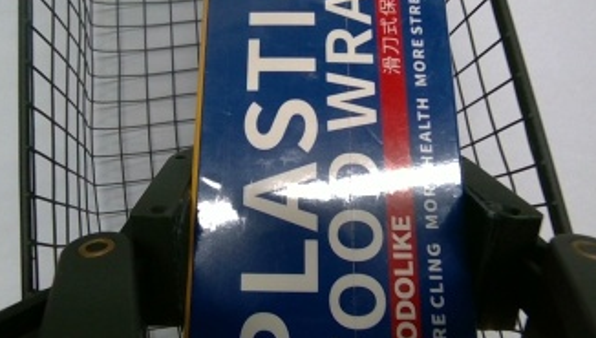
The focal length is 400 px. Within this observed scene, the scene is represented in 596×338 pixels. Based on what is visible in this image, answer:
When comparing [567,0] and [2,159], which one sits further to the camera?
[567,0]

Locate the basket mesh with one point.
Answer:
(106,86)

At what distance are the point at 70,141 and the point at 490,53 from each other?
0.756 ft

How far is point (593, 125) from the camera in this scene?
22.1 centimetres

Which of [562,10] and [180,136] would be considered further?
[562,10]

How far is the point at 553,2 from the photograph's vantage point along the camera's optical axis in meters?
0.234

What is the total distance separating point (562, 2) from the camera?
235 mm

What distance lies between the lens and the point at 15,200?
188mm

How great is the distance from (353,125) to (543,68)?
0.662ft

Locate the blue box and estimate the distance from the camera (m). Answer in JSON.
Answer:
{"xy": [326, 178], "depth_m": 0.071}

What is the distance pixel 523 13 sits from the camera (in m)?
0.231

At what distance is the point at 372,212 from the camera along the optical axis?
0.069 m

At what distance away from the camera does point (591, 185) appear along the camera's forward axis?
21.3cm

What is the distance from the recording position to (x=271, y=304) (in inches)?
2.56

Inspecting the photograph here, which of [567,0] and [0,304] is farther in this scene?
[567,0]

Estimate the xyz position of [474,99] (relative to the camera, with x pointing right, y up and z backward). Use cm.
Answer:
(9.4, 3.7, -21.8)

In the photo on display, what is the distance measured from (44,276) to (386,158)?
17.9cm

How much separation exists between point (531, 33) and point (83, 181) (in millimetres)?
255

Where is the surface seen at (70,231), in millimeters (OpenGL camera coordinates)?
(-112, -31, -188)
